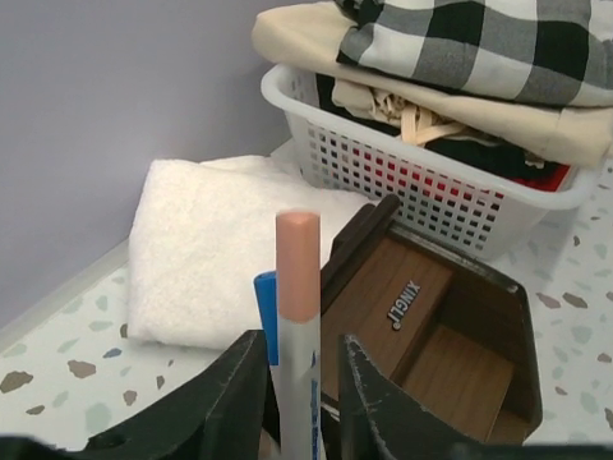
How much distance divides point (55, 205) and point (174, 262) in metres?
0.098

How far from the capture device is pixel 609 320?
38.0 cm

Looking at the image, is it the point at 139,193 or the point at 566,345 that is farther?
the point at 139,193

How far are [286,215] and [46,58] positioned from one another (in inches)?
10.60

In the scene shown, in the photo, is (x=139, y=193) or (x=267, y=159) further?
(x=267, y=159)

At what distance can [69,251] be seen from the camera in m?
0.399

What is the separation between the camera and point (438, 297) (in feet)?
0.738

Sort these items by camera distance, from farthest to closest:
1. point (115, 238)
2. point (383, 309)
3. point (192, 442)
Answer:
point (115, 238)
point (383, 309)
point (192, 442)

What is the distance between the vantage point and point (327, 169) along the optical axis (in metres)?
0.439

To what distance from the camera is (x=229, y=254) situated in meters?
0.370

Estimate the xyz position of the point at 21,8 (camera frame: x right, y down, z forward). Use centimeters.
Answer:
(-16.5, -12.8, 30.2)

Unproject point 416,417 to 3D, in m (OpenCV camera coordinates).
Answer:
(0.019, 0.032, 0.083)

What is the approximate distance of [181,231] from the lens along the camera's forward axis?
388mm

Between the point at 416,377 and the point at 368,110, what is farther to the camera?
the point at 368,110

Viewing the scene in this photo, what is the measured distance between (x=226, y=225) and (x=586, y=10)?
1.028 ft

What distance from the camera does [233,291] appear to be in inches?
13.75

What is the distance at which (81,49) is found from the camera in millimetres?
342

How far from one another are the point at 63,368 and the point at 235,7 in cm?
32.3

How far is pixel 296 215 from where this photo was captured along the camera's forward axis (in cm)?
13.4

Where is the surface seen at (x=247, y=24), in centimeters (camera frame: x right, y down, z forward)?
(-5.3, -18.6, 46.6)

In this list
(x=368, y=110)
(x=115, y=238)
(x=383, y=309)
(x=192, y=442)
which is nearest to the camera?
(x=192, y=442)

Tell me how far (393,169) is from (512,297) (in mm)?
181

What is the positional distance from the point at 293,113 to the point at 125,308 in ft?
0.631
